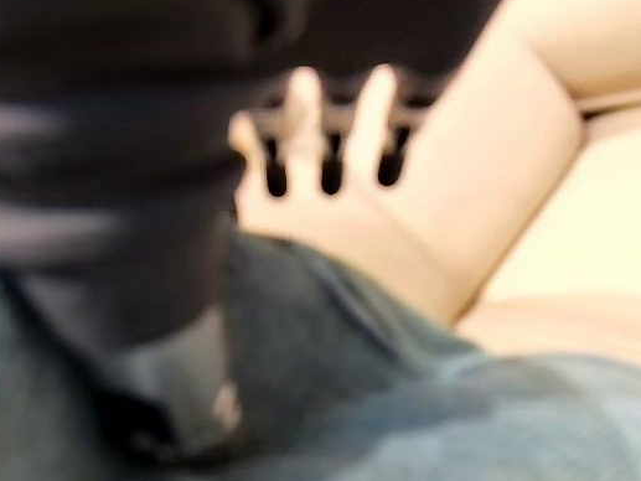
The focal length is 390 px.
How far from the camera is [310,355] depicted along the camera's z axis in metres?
0.112

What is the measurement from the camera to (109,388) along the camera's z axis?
84mm

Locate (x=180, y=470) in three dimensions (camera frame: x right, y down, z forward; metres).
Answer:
(-0.032, 0.053, 0.089)

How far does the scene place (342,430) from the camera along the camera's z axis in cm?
10.1

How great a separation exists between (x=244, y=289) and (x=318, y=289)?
23 mm

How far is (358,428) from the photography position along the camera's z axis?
102 millimetres

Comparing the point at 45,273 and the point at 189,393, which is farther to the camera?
the point at 189,393

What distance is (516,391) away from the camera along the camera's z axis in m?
0.116

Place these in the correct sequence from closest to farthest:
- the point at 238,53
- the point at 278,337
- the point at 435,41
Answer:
the point at 238,53 → the point at 435,41 → the point at 278,337

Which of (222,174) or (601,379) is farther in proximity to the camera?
(601,379)

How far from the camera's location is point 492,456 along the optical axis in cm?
9.7

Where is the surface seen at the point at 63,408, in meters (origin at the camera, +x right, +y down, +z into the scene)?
(-0.051, 0.033, 0.076)

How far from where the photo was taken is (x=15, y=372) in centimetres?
7.0

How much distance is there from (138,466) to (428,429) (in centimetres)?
7.1

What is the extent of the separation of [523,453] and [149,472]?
9.1 centimetres

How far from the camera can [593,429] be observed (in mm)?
107

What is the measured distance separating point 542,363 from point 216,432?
0.105 meters
